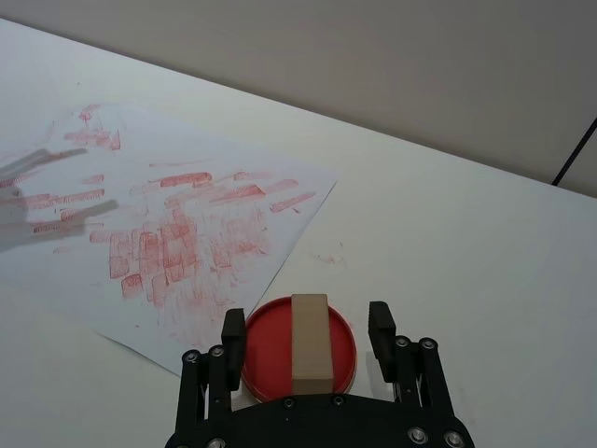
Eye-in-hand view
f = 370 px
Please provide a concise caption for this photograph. A black robotic gripper is positioned around a tan block on a round red object, beside a sheet of paper covered in red marks.
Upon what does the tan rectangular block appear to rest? On the round red object
I need to know: is pixel column 487, row 53 nearer the camera than pixel column 559, row 331 is? Return a boolean. False
If I'm looking through this camera, how far away is the white tabletop near column 466, row 243? Give it in m. Reply in plain English. About 0.28 m.
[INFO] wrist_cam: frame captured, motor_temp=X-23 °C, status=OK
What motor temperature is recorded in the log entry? The recorded motor temperature is X-23 °C.
What's the camera depth reading for pixel column 541, row 278? Give it in m. Reply in plain English. Maybe 0.26 m.
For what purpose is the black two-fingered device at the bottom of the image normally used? Grasping and holding objects
